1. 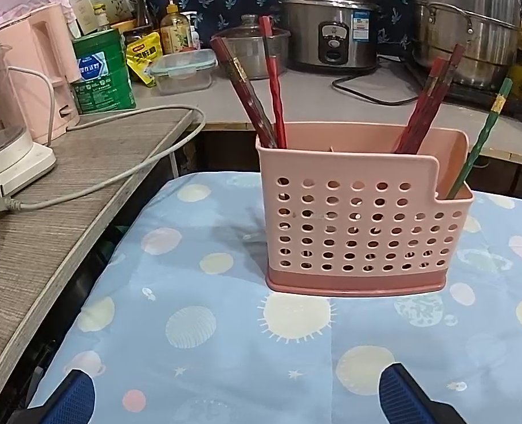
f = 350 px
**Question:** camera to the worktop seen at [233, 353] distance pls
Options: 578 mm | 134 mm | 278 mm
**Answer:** 278 mm

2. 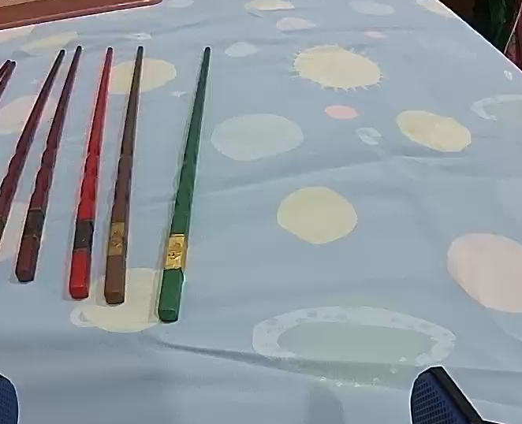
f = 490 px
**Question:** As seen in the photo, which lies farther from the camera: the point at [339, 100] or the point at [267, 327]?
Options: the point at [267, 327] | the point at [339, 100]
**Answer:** the point at [339, 100]

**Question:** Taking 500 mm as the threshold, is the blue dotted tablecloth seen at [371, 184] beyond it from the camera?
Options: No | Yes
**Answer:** No

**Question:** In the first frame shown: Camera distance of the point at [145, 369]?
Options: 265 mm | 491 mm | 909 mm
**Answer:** 265 mm

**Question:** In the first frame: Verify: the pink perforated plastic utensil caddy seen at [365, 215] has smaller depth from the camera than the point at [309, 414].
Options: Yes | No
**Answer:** No

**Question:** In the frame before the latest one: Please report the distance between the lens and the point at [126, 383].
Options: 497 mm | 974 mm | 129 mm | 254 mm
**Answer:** 254 mm

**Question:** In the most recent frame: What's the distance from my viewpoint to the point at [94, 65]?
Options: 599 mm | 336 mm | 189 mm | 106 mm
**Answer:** 336 mm

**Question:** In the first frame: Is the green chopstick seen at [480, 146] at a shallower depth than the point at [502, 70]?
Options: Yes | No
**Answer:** Yes

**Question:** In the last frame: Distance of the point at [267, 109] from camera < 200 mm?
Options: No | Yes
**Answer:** No

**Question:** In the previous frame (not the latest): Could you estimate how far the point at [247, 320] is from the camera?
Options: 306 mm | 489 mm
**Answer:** 306 mm

